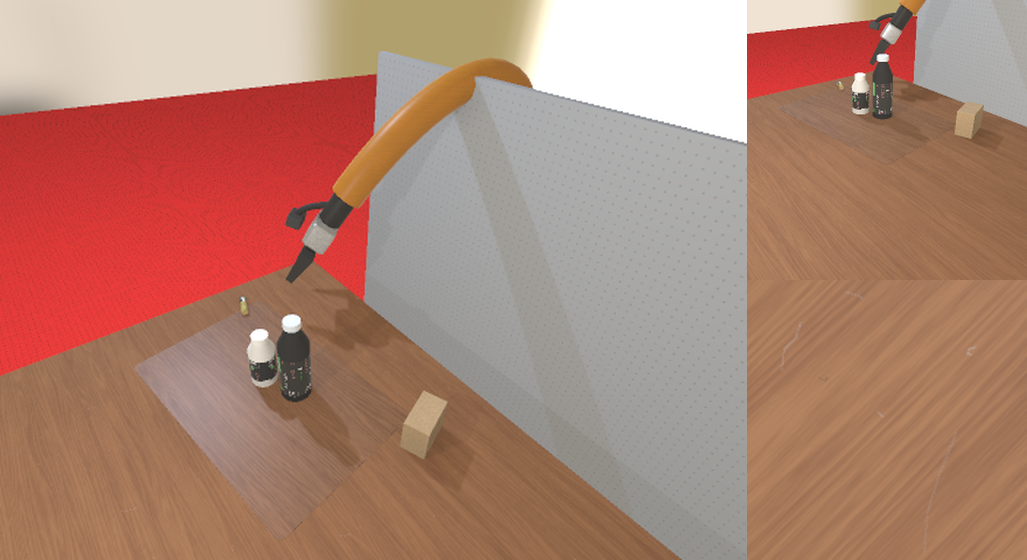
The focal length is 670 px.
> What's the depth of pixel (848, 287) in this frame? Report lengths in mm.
196 mm
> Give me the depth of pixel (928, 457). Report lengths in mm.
186 mm
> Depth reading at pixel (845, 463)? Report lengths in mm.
185 mm
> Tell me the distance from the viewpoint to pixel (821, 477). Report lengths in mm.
183 mm
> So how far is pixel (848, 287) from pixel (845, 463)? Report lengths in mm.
52 mm
